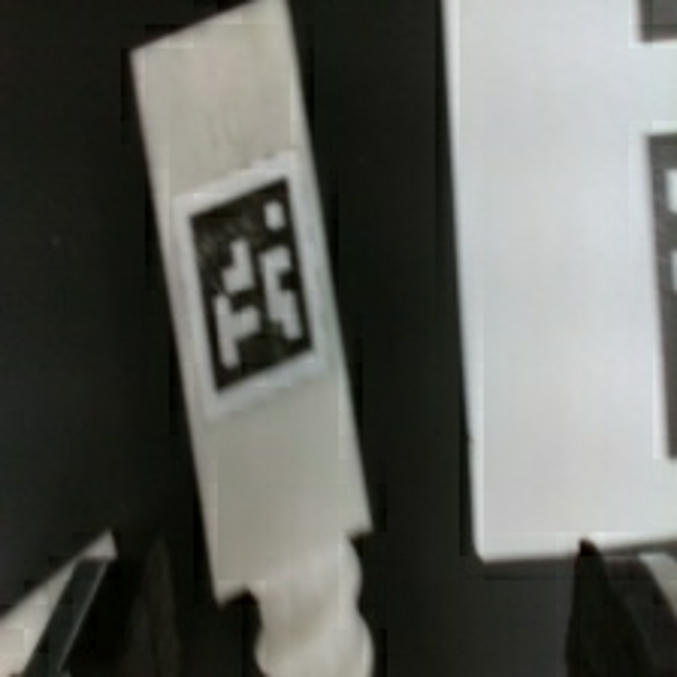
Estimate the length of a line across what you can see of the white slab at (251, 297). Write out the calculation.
Real size ≈ 3.0 cm
Opposite edges: (174, 310), (329, 285)
Apparent size = √((329 - 174)² + (310 - 285)²) = 157 px
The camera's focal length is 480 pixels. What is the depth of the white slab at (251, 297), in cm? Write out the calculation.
Distance = focal length · real size / apparent size = 480 · 3.0 / 157 = 9.2 cm
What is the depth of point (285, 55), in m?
0.095
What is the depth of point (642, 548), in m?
0.124
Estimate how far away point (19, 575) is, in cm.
11.8
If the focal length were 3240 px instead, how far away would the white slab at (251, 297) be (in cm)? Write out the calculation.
Distance = focal length · real size / apparent size = 3240 · 3.0 / 157 = 61.9 cm
